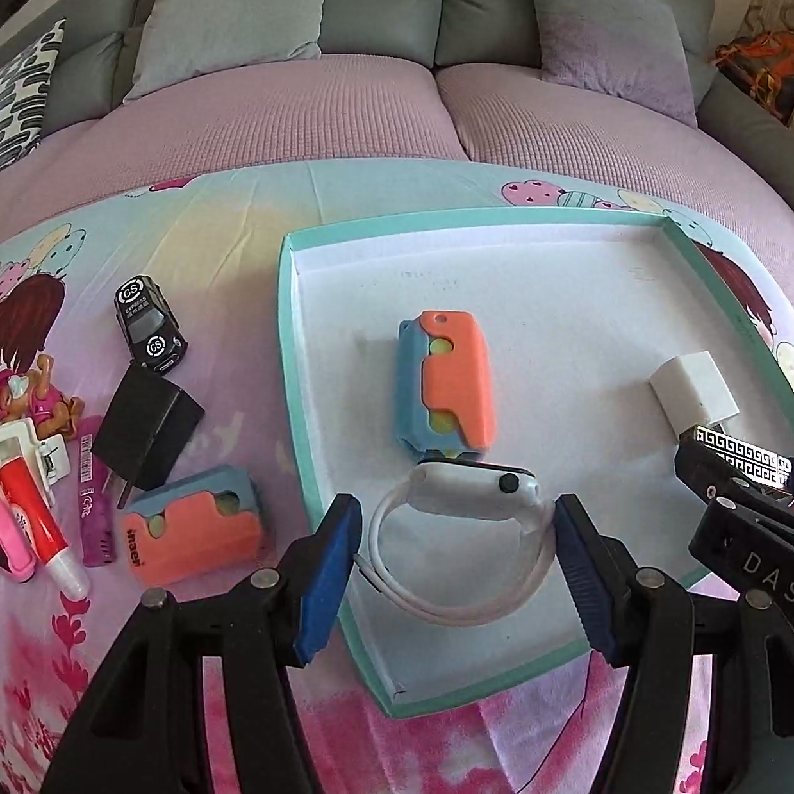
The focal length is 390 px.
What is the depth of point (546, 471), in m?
0.176
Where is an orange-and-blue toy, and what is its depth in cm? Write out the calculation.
Position in the image: (442, 387)
Opposite edges: (396, 383), (491, 383)
Size in pixels = 491 - 396 = 95 px
True size: about 4.1 cm
Depth = focal length * true size / size in pixels = 390 * 4.1 / 95 = 16.8 cm
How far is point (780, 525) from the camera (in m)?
0.085
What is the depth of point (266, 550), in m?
0.145
